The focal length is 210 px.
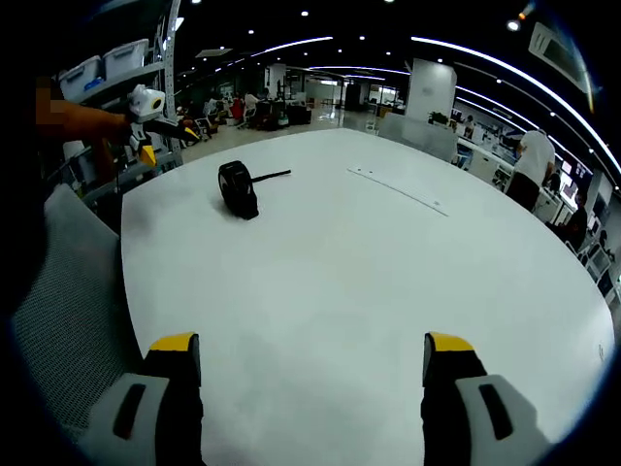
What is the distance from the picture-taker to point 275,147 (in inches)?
27.66

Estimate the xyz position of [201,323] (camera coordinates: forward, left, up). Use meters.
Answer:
(0.198, 0.127, -0.097)

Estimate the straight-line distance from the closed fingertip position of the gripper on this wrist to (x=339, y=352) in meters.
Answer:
0.09

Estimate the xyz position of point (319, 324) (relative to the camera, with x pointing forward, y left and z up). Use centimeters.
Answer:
(21.2, -0.9, -9.4)

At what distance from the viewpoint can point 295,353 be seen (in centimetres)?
18.5

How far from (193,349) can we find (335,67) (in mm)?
7184

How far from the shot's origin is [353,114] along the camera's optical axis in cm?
516.3

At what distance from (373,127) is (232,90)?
410.8cm

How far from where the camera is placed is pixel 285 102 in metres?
4.33

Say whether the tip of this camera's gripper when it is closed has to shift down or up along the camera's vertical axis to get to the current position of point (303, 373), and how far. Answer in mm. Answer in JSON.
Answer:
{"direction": "down", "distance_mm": 68}

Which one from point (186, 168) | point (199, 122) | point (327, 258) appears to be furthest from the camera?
point (199, 122)

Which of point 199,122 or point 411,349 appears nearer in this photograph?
point 411,349

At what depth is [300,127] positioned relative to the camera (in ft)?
14.05

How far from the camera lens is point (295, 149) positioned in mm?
692

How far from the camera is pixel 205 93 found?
403.5 cm

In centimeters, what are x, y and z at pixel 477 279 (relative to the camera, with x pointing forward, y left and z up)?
(26.1, -28.5, -6.8)

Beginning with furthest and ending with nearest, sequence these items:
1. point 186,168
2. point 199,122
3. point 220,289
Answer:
1. point 199,122
2. point 186,168
3. point 220,289

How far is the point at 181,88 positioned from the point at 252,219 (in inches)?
243.72

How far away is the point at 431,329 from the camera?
0.20 m

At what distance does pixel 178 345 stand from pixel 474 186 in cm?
93.3

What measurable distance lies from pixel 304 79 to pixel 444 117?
439.4 cm

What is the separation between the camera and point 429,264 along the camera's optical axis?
0.29 metres

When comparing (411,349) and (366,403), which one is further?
(411,349)

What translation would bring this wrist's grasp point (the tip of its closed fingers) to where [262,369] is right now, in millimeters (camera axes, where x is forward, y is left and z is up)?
(44, 52, -66)

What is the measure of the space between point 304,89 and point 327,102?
80.6cm

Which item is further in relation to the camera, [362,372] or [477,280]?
[477,280]

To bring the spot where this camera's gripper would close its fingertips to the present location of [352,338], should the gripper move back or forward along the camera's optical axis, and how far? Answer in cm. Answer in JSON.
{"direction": "forward", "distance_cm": 7.5}
